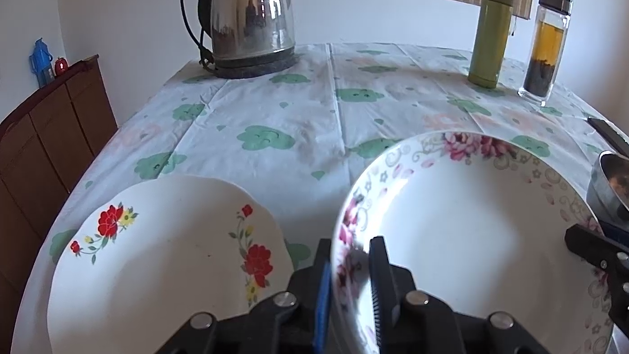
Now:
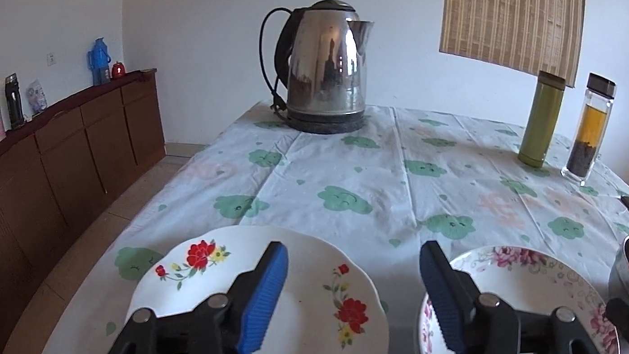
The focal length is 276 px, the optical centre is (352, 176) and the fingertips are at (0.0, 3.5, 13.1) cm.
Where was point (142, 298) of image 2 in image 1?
[61, 279]
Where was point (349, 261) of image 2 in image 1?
[254, 201]
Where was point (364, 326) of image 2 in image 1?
[268, 278]
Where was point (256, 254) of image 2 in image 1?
[162, 210]
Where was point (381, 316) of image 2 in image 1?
[286, 263]
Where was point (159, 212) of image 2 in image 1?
[86, 189]
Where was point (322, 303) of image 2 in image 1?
[229, 255]
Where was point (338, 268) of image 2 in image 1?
[242, 210]
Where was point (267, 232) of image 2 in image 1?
[171, 183]
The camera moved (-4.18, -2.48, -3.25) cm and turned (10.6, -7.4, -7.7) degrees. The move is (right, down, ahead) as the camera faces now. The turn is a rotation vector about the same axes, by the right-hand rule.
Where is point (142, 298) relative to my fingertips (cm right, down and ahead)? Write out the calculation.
Match in image 1: (61, 279)
Lens distortion: too large to triangulate
Depth ≈ 13.8 cm
Right of the camera ≈ -14.8 cm
Down from the camera ≈ 8.6 cm
From the fingertips = (right, down, depth) − fingertips = (-14.8, 8.6, 13.8) − (0.0, 3.5, 13.1) = (-14.8, 5.1, 0.7) cm
If I closed now, would that point be between the fingertips? no
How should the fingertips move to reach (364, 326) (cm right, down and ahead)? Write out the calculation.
Match in image 1: (268, 278)
Lens distortion: too large to triangulate
Depth ≈ 15.5 cm
Right of the camera ≈ 0.8 cm
Down from the camera ≈ 9.5 cm
From the fingertips = (right, down, depth) − fingertips = (0.8, 9.5, 15.5) − (0.0, 3.5, 13.1) = (0.8, 6.0, 2.4) cm
If I closed now, would that point be between the fingertips? no
